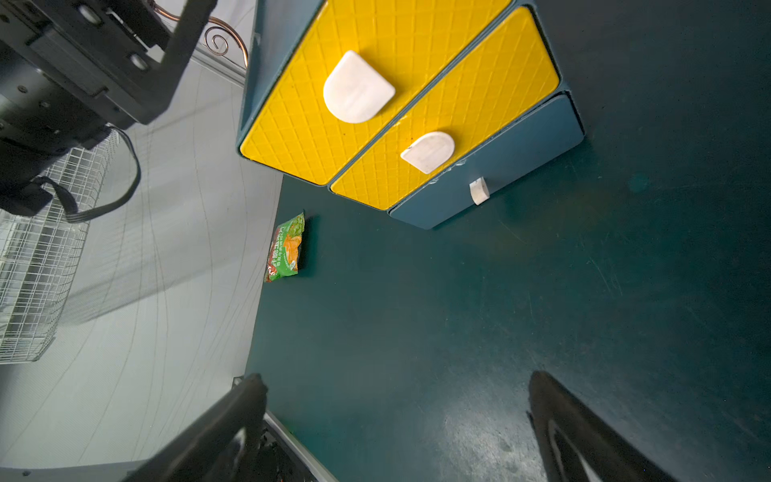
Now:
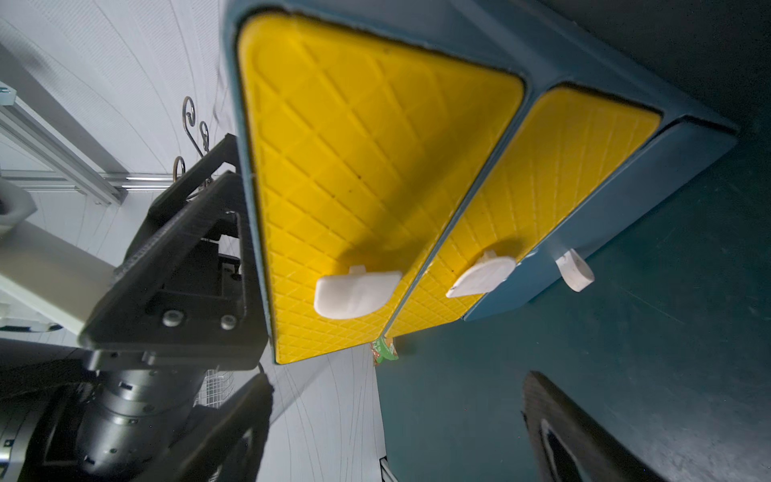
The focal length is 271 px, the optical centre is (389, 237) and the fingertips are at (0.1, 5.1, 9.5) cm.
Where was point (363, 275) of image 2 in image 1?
[373, 71]
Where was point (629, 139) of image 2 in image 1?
[541, 86]
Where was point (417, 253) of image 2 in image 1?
[406, 90]
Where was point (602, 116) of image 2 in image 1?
[537, 51]
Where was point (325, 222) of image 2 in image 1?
[377, 5]
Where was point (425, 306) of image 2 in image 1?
[375, 169]
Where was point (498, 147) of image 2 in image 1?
[487, 29]
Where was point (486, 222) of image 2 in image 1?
[453, 99]
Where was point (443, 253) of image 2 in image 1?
[417, 110]
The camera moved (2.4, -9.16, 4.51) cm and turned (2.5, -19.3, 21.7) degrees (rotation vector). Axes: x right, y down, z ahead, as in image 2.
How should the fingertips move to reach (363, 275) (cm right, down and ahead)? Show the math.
Same point in image 1: (373, 71)
Lens distortion: small, but non-square pixels can throw off triangulation
Depth by eye ≈ 10.8 cm
Right of the camera = (x - centre x) · depth / focal length = (363 - 389) · 10.8 / 271 = -1.0 cm
Down from the camera = (y - centre y) · depth / focal length = (275 - 237) · 10.8 / 271 = 1.5 cm
Offset = (right, down, depth) - fingertips = (-1.0, 1.5, 10.8) - (0.1, 5.1, 9.5) = (-1.1, -3.6, 1.3) cm
Would closing now pinch that exact spot? no
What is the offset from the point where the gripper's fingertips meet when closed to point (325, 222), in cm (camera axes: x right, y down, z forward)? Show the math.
Same point in image 1: (377, 5)
Lens distortion: small, but non-square pixels can throw off triangulation
Depth by eye ≈ 8.9 cm
Right of the camera = (x - centre x) · depth / focal length = (325 - 389) · 8.9 / 271 = -2.1 cm
Down from the camera = (y - centre y) · depth / focal length = (222 - 237) · 8.9 / 271 = -0.5 cm
Offset = (right, down, depth) - fingertips = (-2.1, -0.5, 8.9) - (0.1, 5.1, 9.5) = (-2.2, -5.6, -0.6) cm
Would closing now pinch that exact spot? no
